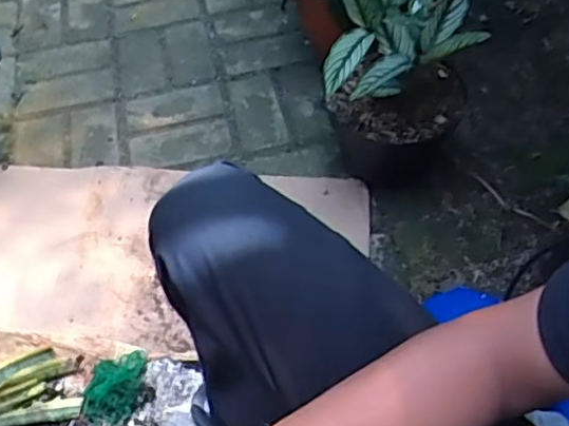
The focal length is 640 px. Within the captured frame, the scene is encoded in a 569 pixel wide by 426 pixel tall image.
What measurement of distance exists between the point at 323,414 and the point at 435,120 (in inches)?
25.98

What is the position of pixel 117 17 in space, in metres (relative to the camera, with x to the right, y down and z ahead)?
(-0.374, -0.439, 1.420)

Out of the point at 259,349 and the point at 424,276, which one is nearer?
the point at 259,349

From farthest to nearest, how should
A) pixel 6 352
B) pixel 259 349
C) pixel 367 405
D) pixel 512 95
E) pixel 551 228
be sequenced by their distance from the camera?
pixel 512 95 > pixel 551 228 > pixel 6 352 > pixel 259 349 > pixel 367 405

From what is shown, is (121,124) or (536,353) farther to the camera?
(121,124)

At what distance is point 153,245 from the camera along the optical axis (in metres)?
0.47

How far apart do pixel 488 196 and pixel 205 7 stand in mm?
760

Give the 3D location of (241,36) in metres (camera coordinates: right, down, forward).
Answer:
(-0.090, -0.367, 1.319)

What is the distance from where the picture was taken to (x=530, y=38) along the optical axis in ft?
4.23

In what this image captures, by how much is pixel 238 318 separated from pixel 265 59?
0.92 m

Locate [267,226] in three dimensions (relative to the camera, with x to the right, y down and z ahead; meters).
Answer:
(-0.013, 0.010, 0.474)

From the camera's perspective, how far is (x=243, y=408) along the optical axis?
19.91 inches

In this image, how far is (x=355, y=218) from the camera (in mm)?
1058

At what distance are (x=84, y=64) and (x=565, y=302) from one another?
3.823ft

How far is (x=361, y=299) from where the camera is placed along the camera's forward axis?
1.589 ft

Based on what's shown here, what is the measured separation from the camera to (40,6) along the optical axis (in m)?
1.44

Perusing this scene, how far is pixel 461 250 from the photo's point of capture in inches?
39.63

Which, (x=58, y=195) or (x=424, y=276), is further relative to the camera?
(x=58, y=195)

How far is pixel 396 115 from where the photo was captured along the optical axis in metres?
0.98

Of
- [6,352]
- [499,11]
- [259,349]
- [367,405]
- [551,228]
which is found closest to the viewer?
[367,405]

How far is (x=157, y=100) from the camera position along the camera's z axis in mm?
1245

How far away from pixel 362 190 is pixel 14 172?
0.63 meters

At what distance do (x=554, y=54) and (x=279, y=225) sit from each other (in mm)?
997
